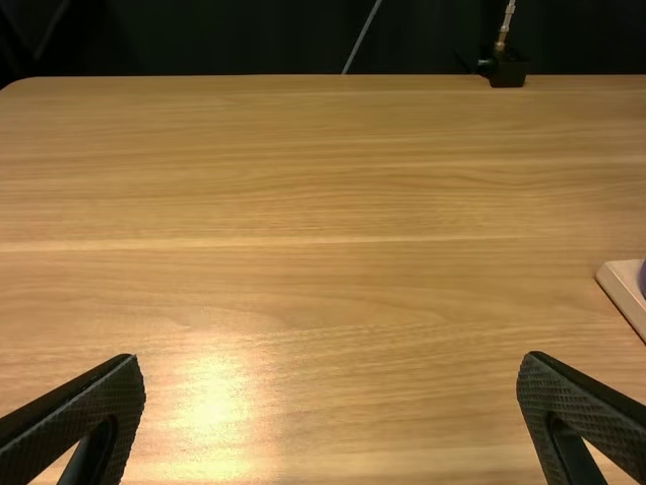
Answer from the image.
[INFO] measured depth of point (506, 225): 32.8 centimeters.
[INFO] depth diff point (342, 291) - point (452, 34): -28.1 centimeters.
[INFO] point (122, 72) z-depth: 57.2 centimeters.
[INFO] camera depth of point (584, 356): 23.7 centimeters.
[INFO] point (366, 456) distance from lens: 19.6 centimeters.
